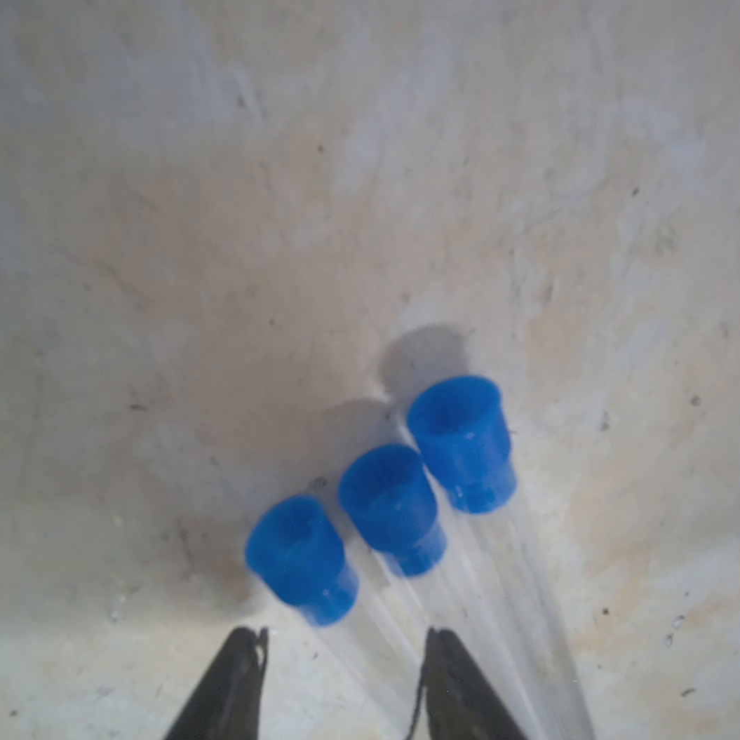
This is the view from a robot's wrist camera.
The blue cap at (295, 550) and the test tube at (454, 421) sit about 33 millimeters from each other.
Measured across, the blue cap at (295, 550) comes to 14 millimeters.
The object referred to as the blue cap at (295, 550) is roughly 23 millimeters long.
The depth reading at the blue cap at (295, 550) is 79 millimeters.
